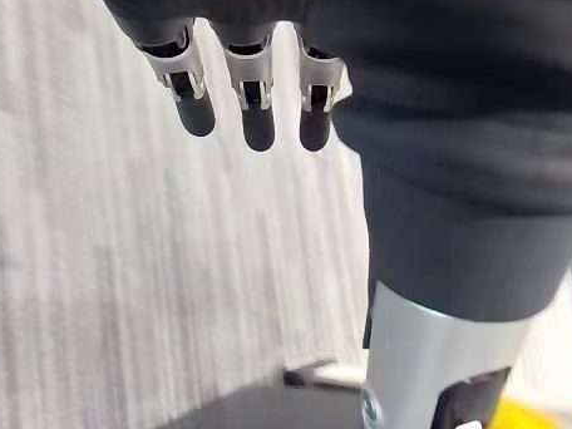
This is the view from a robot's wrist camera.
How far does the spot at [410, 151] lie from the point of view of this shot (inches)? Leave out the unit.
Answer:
2.6
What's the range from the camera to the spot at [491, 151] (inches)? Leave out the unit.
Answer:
2.4
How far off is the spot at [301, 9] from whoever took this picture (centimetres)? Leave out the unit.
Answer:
7.3
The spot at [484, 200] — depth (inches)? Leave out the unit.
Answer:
2.6
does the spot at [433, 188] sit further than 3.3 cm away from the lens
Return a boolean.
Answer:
True
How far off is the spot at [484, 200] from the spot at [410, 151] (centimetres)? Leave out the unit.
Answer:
1.6
